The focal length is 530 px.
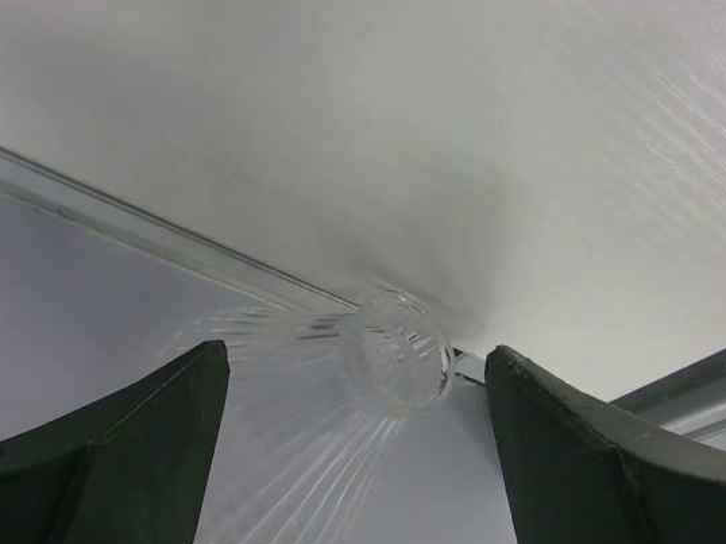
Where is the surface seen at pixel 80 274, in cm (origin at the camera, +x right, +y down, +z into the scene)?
(-9.8, 0.1, 17.9)

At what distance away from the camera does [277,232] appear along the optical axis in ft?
0.423

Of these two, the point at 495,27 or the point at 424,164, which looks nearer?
the point at 495,27

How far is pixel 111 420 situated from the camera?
8.8 centimetres

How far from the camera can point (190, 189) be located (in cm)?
12.0

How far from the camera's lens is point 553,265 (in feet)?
0.440

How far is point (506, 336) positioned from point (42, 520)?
0.415 feet

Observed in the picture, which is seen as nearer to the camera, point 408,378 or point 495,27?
point 495,27

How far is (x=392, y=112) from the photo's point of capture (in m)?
0.104

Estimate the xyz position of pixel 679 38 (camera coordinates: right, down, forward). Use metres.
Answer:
(0.054, -0.040, 0.092)

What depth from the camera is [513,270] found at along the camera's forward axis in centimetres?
13.6

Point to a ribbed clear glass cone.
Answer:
[317,442]

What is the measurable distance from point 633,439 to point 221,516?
0.137m

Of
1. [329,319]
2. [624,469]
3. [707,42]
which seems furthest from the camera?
[329,319]

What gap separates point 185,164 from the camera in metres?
0.115

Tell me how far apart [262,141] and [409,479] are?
0.164 m

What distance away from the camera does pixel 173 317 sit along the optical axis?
18.2 centimetres
